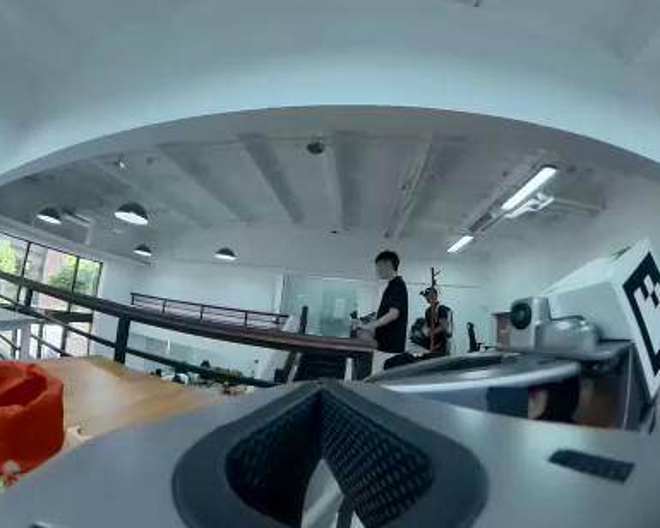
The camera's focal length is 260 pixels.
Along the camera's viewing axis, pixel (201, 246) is 255.2 in out.
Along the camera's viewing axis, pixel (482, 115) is 43.9 in out.
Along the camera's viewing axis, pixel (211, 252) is 255.3 in out.
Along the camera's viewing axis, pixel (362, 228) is 262.1 in out.
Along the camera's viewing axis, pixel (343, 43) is 49.4 in out.
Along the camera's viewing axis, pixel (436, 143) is 119.1 in out.
